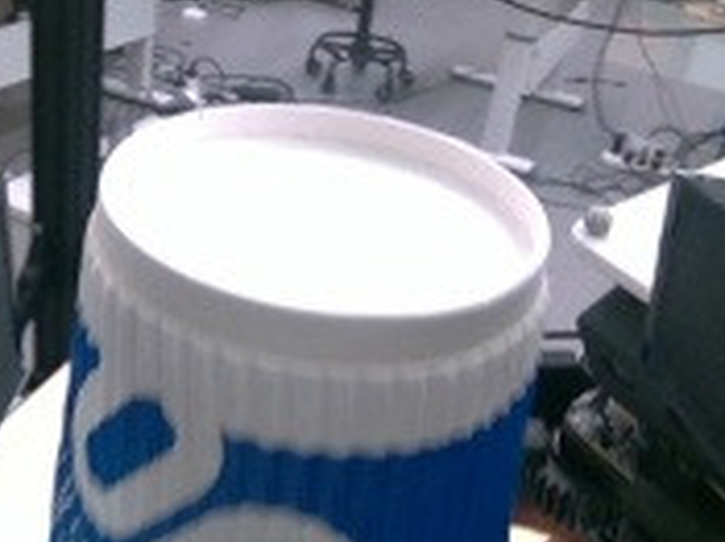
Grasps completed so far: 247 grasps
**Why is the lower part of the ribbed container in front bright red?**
It's actually blue, not red.

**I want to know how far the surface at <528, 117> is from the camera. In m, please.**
3.17

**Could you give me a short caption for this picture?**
A ribbed blue and white container stands in front of a workspace with cables strewn over the grey floor.

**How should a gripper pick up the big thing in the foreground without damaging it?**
Close gently around its ribbed sides, using only light pressure so the wall doesn't get crushed.

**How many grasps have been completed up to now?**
So far, 247 grasps have been completed.

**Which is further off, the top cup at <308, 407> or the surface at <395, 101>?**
surface at <395, 101>

